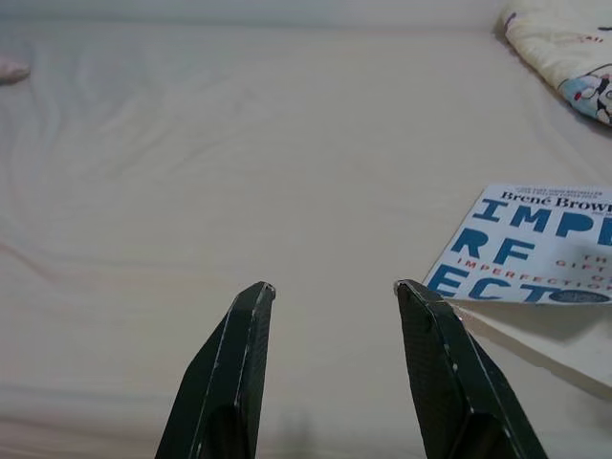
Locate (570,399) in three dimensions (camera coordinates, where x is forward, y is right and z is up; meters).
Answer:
(0.272, 0.181, -0.117)

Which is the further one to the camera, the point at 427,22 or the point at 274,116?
the point at 427,22

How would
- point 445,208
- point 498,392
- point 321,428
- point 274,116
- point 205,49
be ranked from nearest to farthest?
1. point 498,392
2. point 321,428
3. point 445,208
4. point 274,116
5. point 205,49

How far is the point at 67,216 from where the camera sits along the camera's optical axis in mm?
412

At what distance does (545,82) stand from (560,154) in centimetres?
24.4

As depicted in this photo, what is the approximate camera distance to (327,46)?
801 mm

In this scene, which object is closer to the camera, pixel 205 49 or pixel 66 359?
pixel 66 359

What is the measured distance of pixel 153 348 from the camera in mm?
303

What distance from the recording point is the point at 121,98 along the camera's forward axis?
61.3 cm

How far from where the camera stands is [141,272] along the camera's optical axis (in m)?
0.356

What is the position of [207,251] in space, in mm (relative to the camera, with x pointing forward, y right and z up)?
(374, -97, -21)

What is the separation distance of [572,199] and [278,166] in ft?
1.030

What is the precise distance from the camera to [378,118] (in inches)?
22.60

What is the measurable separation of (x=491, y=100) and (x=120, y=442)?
0.649 metres

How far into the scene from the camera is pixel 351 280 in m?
0.348

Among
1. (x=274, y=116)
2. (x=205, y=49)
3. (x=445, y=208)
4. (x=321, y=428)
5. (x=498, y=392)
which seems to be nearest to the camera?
(x=498, y=392)

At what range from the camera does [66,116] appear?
569mm

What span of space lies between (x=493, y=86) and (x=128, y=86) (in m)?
0.612

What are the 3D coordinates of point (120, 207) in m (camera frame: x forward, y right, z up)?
(0.422, -0.202, 0.023)

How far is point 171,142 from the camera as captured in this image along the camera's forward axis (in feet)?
1.704

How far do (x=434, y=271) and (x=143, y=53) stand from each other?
28.47 inches

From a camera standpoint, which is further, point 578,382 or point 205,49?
point 205,49

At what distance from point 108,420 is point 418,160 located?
0.413 metres
